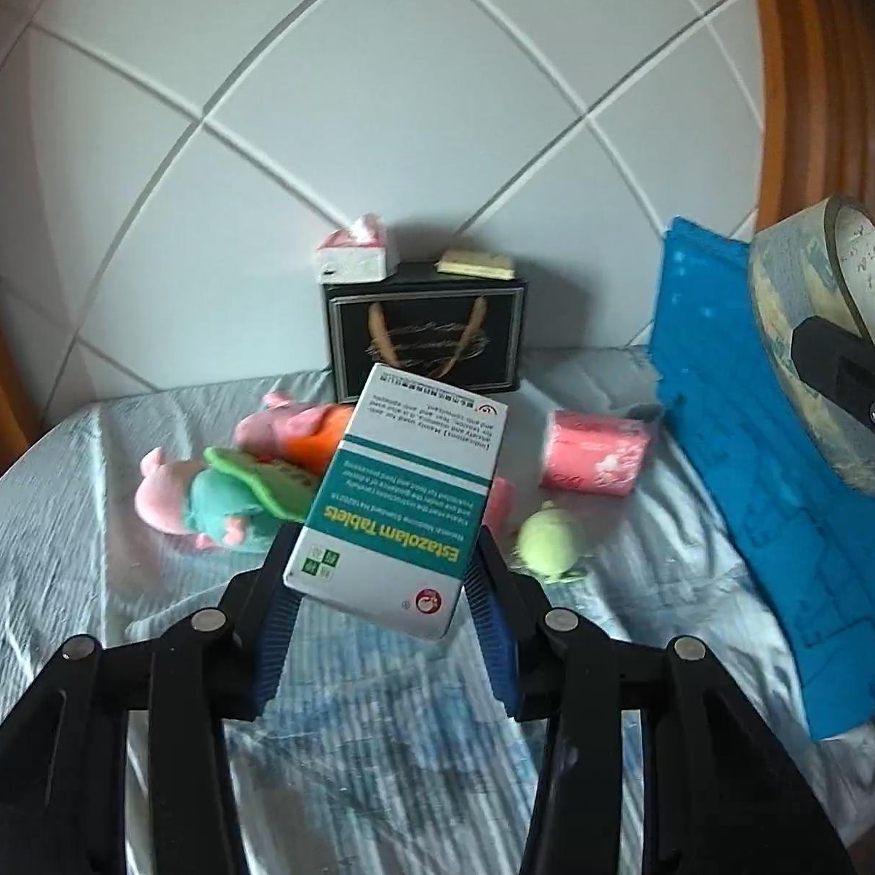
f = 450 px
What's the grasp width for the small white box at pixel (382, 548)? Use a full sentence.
The small white box at pixel (382, 548) is roughly 3.5cm across.
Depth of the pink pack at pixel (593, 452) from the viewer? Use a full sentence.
From the lens, the pink pack at pixel (593, 452) is about 45.9cm away.
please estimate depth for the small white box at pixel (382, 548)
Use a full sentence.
Seen from the camera, the small white box at pixel (382, 548) lies at a depth of 9.1cm.
